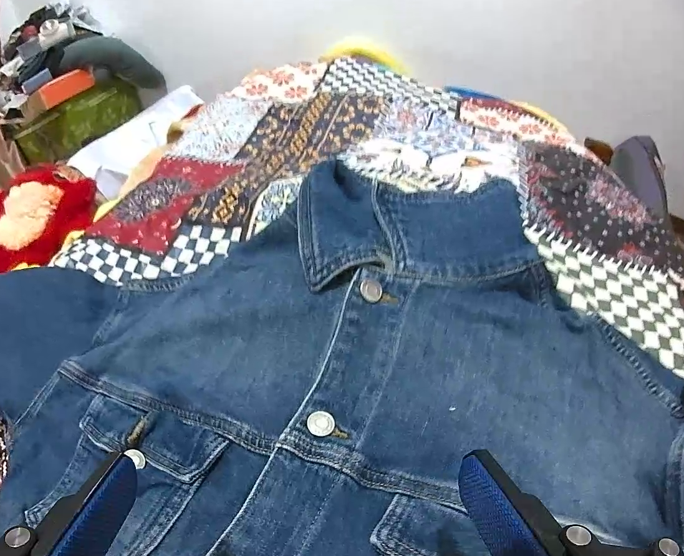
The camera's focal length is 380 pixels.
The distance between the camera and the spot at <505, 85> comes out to 120 centimetres.
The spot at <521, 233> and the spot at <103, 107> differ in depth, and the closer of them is the spot at <521, 233>.
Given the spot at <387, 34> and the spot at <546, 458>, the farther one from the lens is the spot at <387, 34>.
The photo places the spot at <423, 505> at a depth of 17 centimetres.
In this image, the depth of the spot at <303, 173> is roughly 40 centimetres.
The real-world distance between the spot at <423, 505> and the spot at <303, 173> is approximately 34 centimetres.
